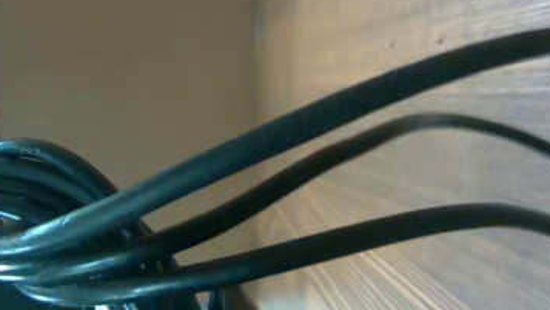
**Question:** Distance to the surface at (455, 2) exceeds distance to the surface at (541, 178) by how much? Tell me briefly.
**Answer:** Depth difference is 2.1 in.

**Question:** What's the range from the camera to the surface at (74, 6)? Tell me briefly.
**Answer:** The camera is 33.8 in from the surface at (74, 6).

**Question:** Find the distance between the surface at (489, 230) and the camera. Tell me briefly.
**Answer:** About 11.3 in from the camera.

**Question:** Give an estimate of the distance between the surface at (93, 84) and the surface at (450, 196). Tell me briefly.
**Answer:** ~28.8 in

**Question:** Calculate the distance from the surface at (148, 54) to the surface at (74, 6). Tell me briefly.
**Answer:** Somewhere around 6.4 in.

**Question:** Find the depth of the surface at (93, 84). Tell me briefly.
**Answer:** About 34.8 in.

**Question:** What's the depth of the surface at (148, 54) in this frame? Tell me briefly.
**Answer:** Looks like 35.0 in.

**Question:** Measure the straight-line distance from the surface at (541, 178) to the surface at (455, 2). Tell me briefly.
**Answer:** The distance is about 4.4 in.

